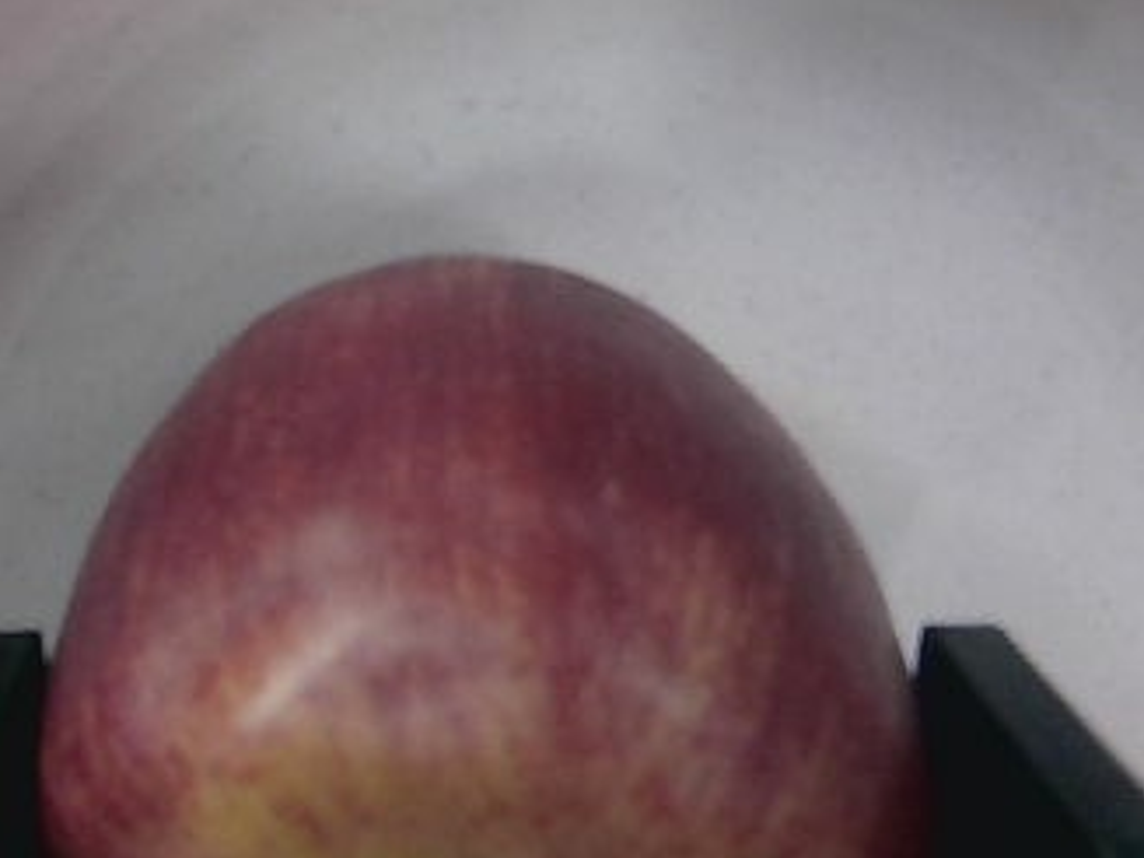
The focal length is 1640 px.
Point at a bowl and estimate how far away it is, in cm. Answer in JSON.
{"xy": [918, 36], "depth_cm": 15.1}
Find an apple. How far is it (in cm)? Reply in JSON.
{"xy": [484, 758], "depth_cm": 10.4}
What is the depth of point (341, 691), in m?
0.107
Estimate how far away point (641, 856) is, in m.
0.104
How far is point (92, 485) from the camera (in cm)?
16.9
